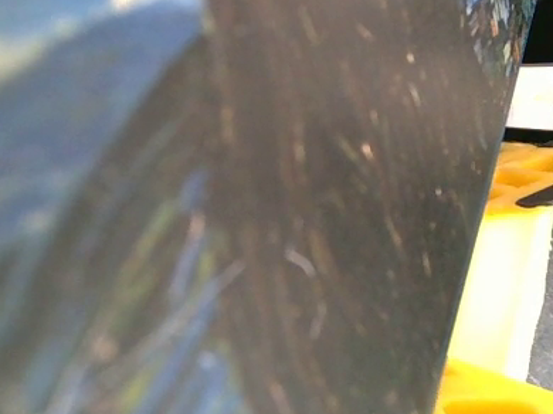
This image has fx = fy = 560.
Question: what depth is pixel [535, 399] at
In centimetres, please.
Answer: Close to 7.2 cm.

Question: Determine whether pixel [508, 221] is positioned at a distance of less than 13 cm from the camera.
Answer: yes

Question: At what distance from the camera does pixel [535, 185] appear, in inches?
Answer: It's about 4.1 in away.

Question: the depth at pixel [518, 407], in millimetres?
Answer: 71 mm from the camera.

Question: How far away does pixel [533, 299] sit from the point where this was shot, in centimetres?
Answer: Maybe 9.7 cm.

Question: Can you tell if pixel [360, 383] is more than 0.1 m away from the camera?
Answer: no

